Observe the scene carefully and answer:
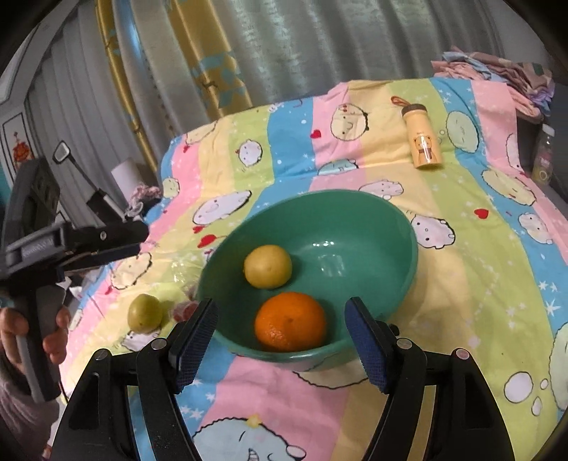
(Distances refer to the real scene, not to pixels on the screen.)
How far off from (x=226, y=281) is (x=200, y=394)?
0.13 meters

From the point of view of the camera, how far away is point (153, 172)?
1.14 meters

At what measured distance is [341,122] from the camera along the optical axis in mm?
440

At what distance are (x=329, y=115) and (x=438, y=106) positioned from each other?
0.28m

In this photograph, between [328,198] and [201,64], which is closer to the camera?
[328,198]

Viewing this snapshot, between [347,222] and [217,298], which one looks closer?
[217,298]

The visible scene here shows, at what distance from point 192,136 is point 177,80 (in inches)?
21.38

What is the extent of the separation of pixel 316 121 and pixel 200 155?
1.207 feet

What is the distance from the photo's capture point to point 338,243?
10.68 inches

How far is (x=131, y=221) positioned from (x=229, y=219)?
328mm

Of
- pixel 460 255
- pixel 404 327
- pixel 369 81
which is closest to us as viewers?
pixel 404 327

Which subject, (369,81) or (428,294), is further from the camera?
(369,81)

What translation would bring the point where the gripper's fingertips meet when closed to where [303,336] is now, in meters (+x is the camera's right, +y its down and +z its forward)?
(0.016, 0.040, 0.036)

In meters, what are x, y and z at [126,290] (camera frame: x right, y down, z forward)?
(-0.340, 0.104, 0.381)

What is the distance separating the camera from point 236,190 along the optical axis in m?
0.61

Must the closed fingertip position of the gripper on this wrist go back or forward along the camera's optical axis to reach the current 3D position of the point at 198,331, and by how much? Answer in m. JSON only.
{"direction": "back", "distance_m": 0.047}

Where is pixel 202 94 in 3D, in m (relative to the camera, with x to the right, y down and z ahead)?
(-0.399, -0.736, 0.855)

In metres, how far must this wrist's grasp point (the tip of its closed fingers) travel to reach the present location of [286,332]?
0.05

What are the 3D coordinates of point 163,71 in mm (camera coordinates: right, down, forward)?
(-612, -883, 741)

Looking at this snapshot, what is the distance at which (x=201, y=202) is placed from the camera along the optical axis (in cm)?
60.5

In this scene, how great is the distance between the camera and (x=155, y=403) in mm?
43

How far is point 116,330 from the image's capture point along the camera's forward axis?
0.29 m

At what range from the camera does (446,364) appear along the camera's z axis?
5.7 centimetres

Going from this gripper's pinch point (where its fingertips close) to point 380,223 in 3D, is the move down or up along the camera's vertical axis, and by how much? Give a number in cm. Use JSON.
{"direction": "up", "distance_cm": 5.7}

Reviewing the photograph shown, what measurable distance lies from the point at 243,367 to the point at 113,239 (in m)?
0.17

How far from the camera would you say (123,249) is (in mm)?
135

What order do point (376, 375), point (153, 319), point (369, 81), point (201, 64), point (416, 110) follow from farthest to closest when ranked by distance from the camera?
point (201, 64), point (369, 81), point (416, 110), point (153, 319), point (376, 375)
